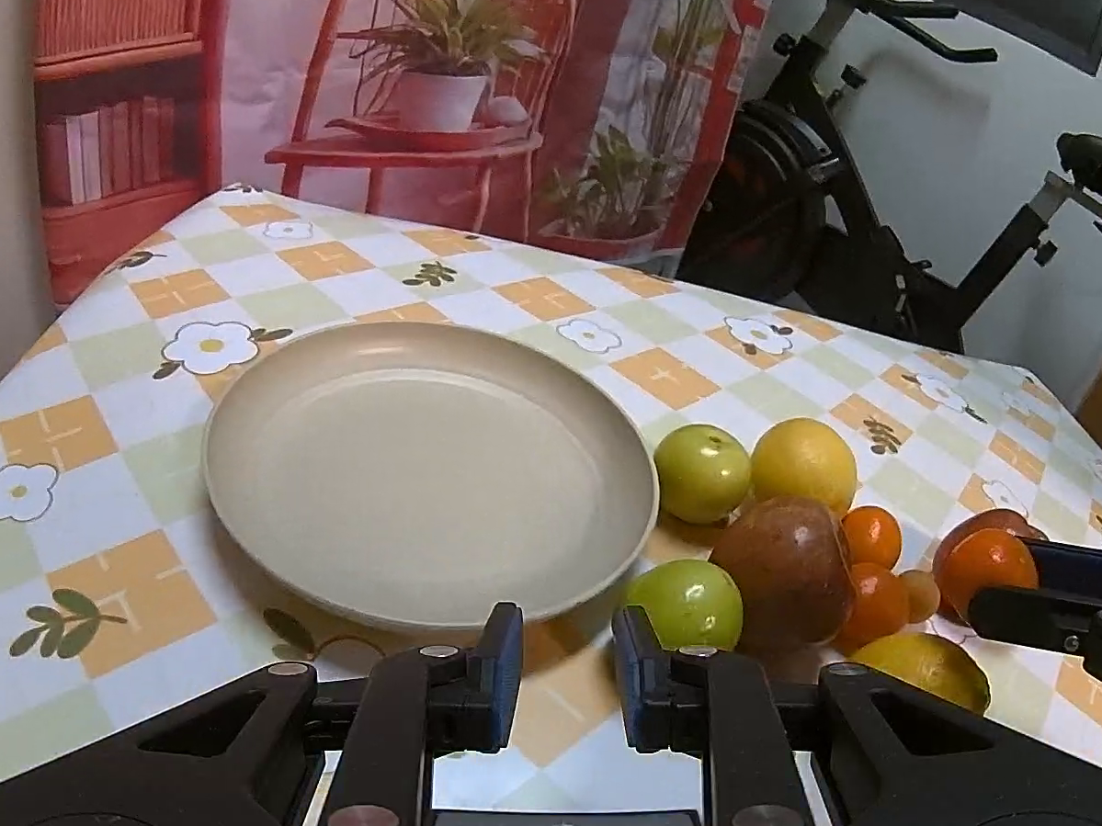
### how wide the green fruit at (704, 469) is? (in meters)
About 0.044m, judging by the image.

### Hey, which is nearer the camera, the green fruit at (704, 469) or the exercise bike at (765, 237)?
The green fruit, it seems.

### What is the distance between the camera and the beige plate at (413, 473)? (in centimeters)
Maybe 30.0cm.

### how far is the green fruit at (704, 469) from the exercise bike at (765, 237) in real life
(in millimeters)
It comes to 1280mm.

